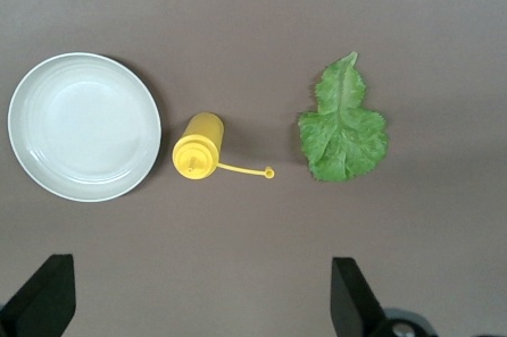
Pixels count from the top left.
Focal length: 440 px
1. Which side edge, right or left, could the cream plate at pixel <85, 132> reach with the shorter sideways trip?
left
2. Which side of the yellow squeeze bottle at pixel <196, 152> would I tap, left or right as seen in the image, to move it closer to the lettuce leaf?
left
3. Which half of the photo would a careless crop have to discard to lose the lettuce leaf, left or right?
right
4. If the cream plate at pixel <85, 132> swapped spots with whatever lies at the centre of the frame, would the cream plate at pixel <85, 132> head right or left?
right
